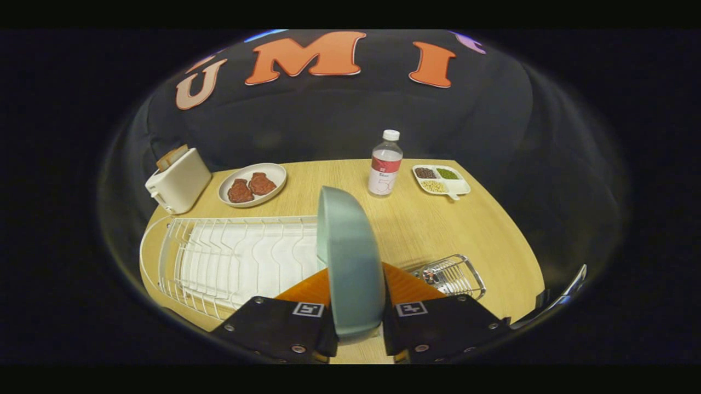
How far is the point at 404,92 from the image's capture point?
1.444ft

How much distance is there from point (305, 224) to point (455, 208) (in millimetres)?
362

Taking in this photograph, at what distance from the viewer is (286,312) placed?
0.215 ft

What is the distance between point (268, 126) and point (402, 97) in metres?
0.45

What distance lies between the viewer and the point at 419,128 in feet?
1.79

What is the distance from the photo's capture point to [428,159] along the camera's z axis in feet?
1.93

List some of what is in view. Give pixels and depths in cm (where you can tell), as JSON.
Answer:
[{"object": "white toaster", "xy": [177, 179]}, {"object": "round dish", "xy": [253, 185], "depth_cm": 43.1}, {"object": "water bottle", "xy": [385, 163]}, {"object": "small wire basket", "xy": [451, 276]}, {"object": "white wire dish rack", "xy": [229, 262]}, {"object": "plate", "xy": [351, 262]}]

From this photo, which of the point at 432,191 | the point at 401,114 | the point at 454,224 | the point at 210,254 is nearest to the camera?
the point at 210,254

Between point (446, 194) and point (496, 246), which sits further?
point (446, 194)

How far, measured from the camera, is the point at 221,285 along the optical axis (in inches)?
9.17

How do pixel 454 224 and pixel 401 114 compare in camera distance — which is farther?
pixel 401 114

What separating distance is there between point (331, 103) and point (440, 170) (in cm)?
41.0

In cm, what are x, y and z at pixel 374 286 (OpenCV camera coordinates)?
(1.1, 5.1, 8.7)

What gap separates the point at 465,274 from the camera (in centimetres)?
27.1

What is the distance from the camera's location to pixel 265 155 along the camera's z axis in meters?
0.58

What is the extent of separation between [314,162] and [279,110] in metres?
0.24

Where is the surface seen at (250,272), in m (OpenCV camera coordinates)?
(-0.191, 0.143, 0.264)

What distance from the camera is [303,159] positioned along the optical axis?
606 mm
